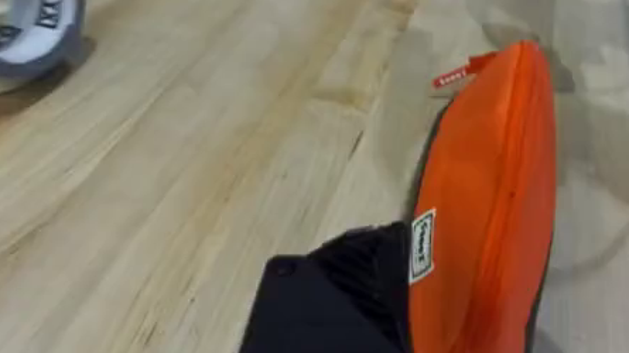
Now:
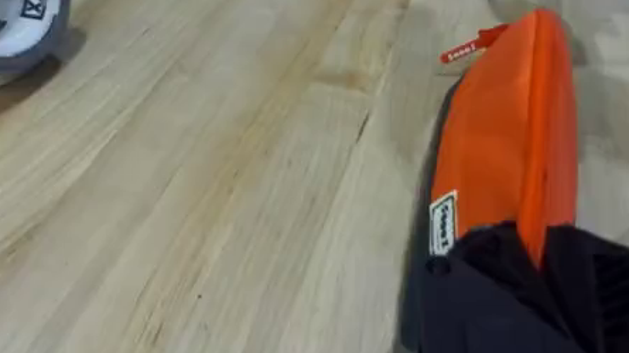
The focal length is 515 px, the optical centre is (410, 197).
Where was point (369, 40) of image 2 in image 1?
[367, 60]
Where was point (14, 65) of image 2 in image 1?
[26, 71]
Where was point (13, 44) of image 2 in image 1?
[26, 51]
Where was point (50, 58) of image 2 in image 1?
[61, 64]
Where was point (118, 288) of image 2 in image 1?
[115, 289]
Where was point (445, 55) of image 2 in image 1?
[437, 80]
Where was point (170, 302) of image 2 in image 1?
[164, 304]
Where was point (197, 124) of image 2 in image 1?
[198, 135]
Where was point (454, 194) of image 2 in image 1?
[433, 212]
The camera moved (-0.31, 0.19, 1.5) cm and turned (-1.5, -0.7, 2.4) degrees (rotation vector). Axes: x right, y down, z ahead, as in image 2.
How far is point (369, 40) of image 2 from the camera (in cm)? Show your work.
Match in image 1: (367, 60)
Lens distortion: small
With the camera's turn undone = (367, 60) rotated by (1.5, 0.7, -2.4) degrees = (367, 47)
Disparity in y = 47 - 40 = 7 px, too small to triangulate
Depth by eye ~ 40.4 cm
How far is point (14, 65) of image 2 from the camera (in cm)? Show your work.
Match in image 1: (26, 71)
Lens distortion: small
With the camera's turn undone = (26, 71) rotated by (1.5, 0.7, -2.4) degrees = (28, 74)
Disparity in x = 28 - 14 = 14 px
Pixels from centre = 28 - 410 = -382 px
Depth = (focal length * move right - pixels from centre * move ahead) / disparity = (515 * (-0.31) - (-382) * 1.5) / 14 = (-159.65 - (-573)) / 14 = 413.35 / 14 = 29.5 cm
